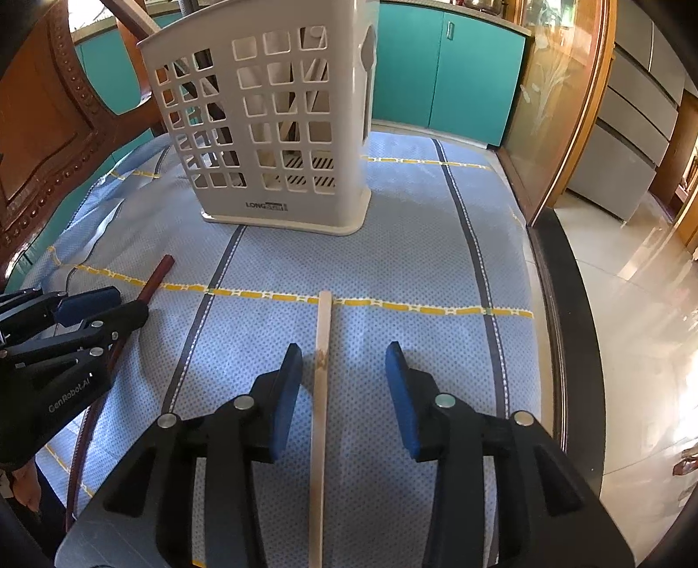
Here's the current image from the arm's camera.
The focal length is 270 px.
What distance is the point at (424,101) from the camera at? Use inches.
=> It's roughly 44 inches from the lens.
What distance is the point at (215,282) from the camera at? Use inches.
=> It's roughly 6 inches from the lens.
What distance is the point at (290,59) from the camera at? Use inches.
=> It's roughly 4 inches from the lens.
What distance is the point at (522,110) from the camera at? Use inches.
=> It's roughly 35 inches from the lens.
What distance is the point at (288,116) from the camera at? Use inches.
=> It's roughly 5 inches from the lens.
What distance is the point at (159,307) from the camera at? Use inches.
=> It's roughly 6 inches from the lens.
